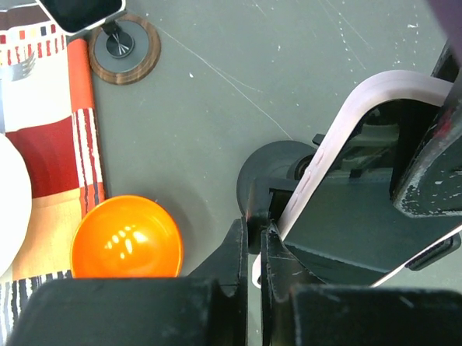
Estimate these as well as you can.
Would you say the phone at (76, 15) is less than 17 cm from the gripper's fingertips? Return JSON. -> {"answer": false}
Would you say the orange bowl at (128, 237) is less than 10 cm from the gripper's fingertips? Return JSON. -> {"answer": false}
